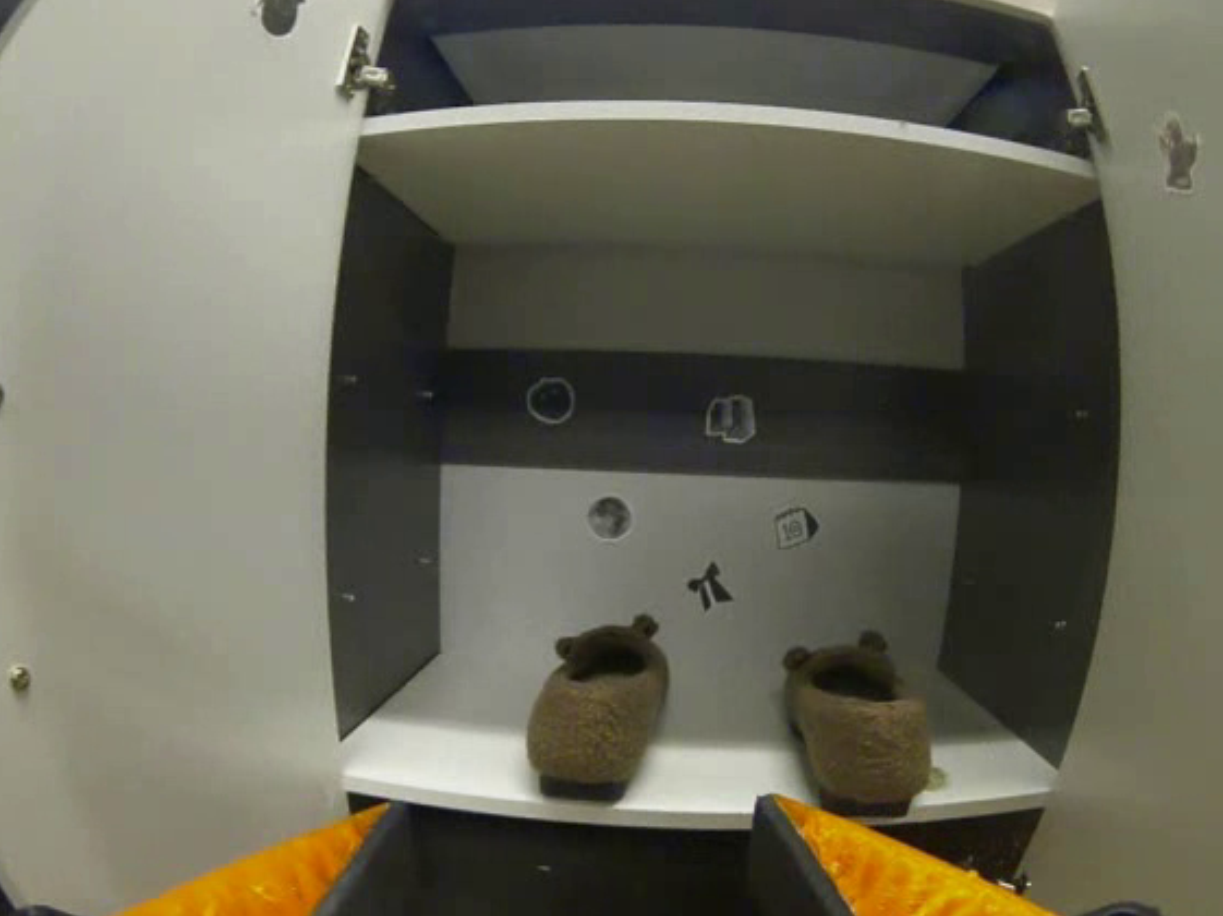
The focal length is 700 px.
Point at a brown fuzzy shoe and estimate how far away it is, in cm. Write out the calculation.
Position in the image: (598, 707)
Opposite edges: (543, 685), (652, 724)
Size in the image = √((652 - 543)² + (724 - 685)²) = 116 px
Actual size ≈ 7.3 cm
Depth = focal length · actual size / size in the image = 700 · 7.3 / 116 = 44.1 cm
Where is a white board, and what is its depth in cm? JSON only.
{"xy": [103, 511], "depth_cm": 21.5}
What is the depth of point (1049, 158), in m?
0.32
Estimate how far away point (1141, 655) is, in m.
0.31
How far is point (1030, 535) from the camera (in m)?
0.47
